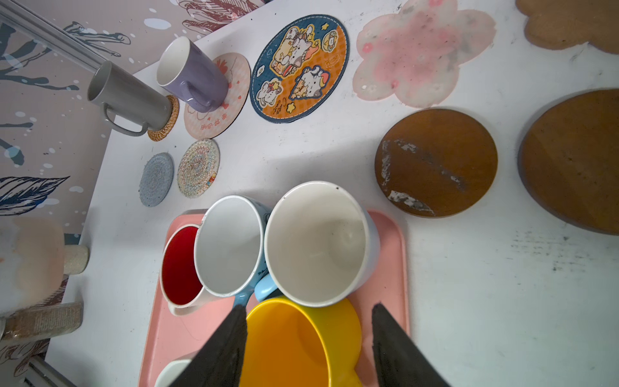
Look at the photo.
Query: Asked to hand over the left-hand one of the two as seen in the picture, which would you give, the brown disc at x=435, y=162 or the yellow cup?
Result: The yellow cup
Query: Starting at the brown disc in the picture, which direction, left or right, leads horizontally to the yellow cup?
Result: Left
